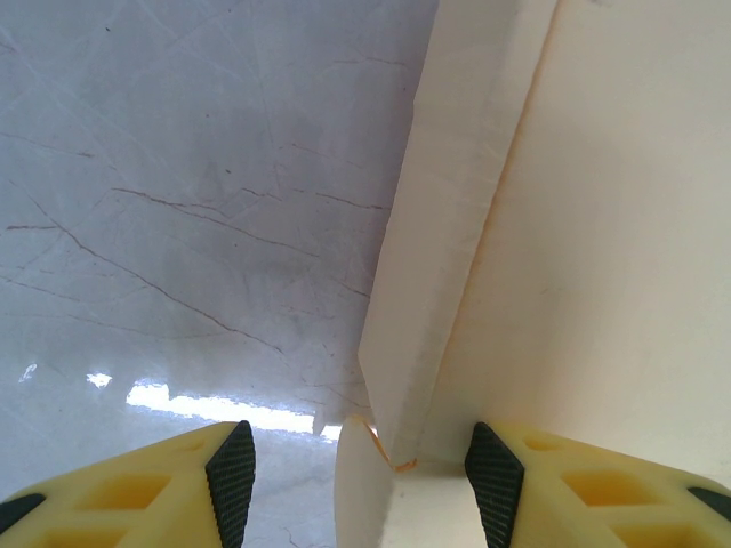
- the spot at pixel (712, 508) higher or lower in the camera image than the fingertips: lower
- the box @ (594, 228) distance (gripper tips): 6.3cm
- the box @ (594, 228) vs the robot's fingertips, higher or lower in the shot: higher
